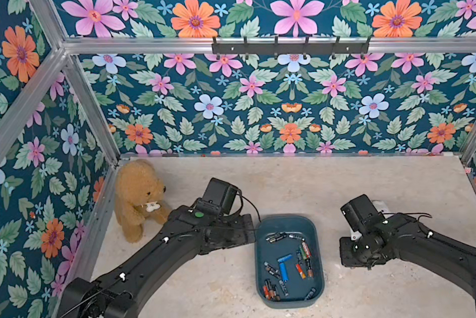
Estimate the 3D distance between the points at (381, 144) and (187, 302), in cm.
79.4
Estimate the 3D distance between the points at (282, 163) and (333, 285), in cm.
44.9
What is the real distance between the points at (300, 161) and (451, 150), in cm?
52.0
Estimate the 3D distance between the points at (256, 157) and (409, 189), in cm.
50.3
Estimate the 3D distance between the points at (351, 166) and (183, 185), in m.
0.548
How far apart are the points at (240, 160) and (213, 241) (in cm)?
60.8
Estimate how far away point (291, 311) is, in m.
0.898
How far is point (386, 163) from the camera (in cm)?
122.2
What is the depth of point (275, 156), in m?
1.260
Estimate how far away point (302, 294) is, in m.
0.917
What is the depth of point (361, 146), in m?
1.240
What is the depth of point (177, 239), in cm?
57.8
